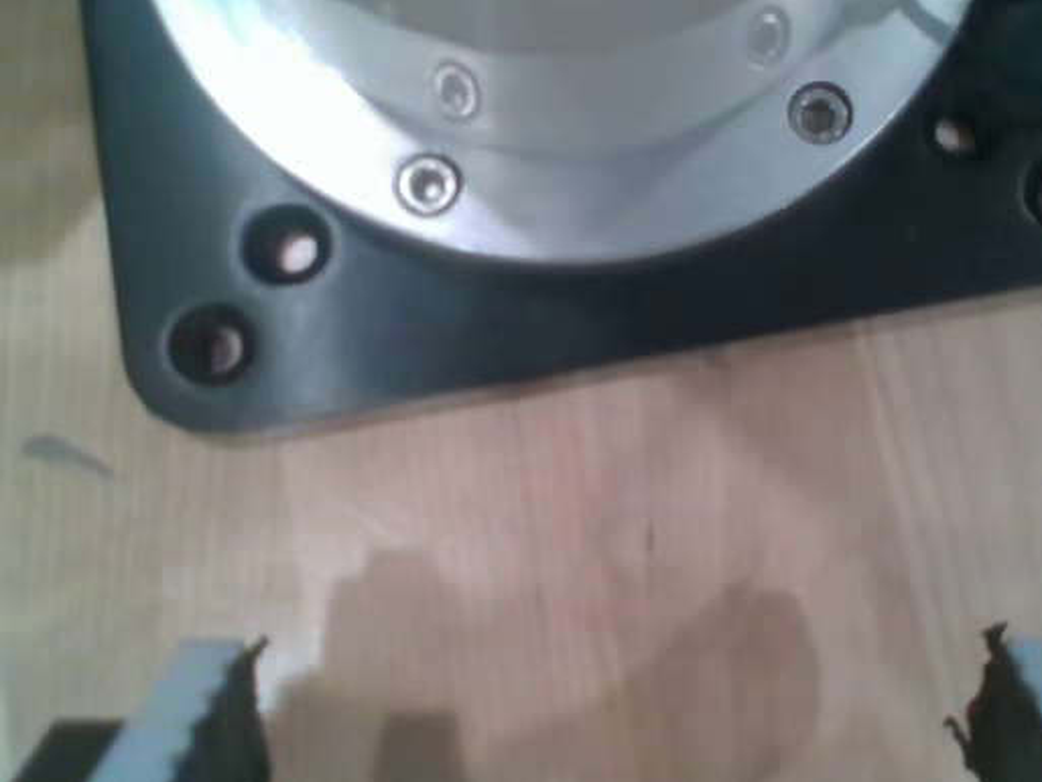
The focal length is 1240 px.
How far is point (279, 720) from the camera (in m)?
0.17
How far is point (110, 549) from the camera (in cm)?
17.6
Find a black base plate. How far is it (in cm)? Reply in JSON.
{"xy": [399, 321], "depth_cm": 17.6}
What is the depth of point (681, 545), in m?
0.18
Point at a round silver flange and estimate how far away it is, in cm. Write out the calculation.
Location: (346, 94)
Edges: (169, 32), (903, 109)
Size in the image = sqrt((903 - 169)**2 + (109 - 32)**2) = 738 px
Real size ~ 10.1 cm
Distance from the camera = focal length * real size / size in the image = 1240 * 10.1 / 738 = 17.0 cm
